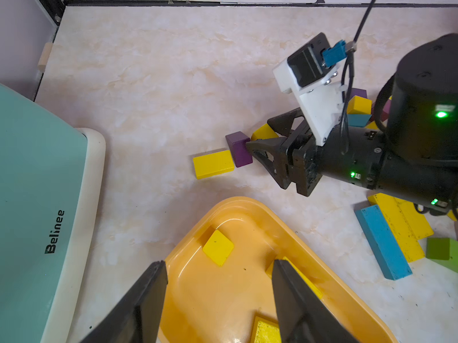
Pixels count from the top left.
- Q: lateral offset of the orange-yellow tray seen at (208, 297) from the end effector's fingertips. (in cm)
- 1.2 cm to the left
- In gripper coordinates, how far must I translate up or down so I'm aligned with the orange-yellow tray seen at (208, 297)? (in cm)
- 16.5 cm down
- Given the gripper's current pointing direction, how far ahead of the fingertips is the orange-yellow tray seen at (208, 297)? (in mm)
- 84 mm
